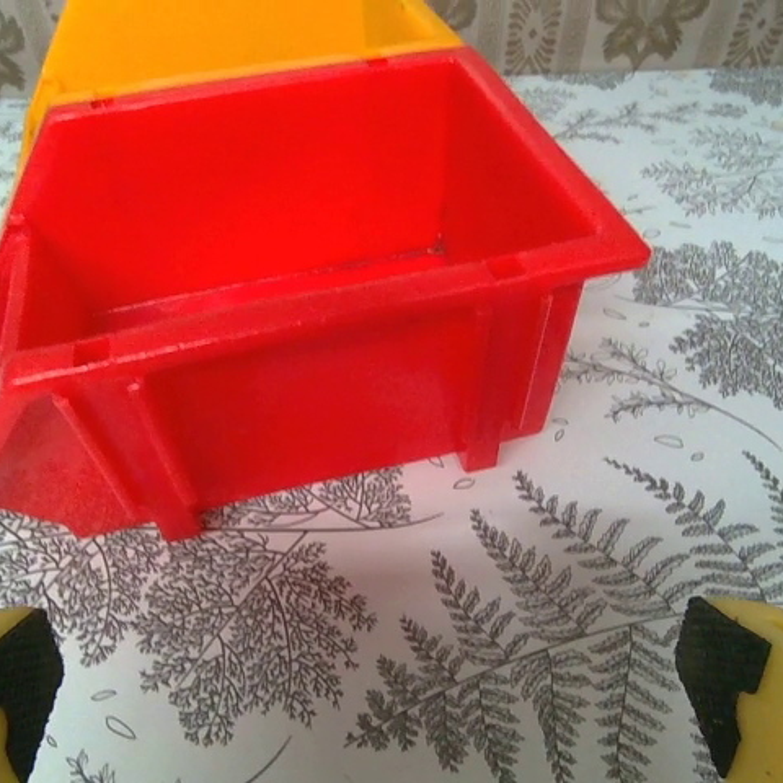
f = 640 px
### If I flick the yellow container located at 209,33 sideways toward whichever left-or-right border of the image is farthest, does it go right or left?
right

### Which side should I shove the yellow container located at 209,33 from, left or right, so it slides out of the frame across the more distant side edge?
left

